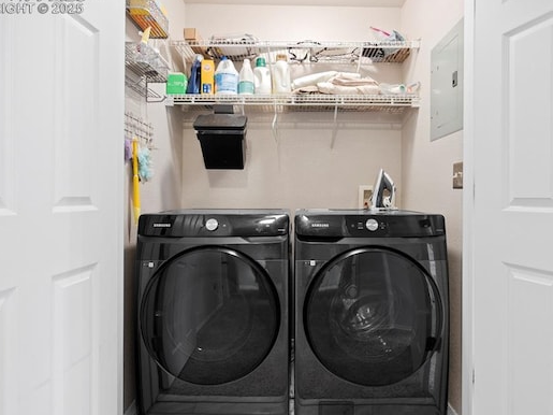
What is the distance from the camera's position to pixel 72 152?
1.09m

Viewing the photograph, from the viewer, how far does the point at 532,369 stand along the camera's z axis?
1.12 m

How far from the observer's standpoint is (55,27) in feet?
3.30

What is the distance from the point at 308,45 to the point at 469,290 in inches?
59.6

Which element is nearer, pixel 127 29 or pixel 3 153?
pixel 3 153

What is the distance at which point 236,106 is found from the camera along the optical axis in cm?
241

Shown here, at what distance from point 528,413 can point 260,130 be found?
1973mm

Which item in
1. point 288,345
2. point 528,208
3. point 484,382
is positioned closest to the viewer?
point 528,208

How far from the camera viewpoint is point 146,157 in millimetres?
1776

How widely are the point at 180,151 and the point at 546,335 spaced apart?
2110 mm

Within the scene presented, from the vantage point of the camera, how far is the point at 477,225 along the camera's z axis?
1.36 m

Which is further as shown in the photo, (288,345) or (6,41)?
(288,345)

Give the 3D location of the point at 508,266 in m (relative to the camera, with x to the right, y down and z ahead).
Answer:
(0.73, 0.18, 1.21)

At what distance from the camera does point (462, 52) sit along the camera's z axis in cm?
160

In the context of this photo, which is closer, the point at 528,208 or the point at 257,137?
the point at 528,208

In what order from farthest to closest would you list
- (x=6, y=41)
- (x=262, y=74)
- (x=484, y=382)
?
(x=262, y=74), (x=484, y=382), (x=6, y=41)

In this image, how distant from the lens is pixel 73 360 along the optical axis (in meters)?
1.11

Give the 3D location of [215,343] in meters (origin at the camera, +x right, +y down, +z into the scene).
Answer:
(-0.25, 0.55, 1.63)

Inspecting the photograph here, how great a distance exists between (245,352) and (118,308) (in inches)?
21.5

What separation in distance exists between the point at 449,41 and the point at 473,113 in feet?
1.68

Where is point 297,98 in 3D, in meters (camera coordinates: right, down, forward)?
(0.12, -0.60, 2.18)

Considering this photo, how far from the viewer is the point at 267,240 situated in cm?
163

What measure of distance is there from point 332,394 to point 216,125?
144cm
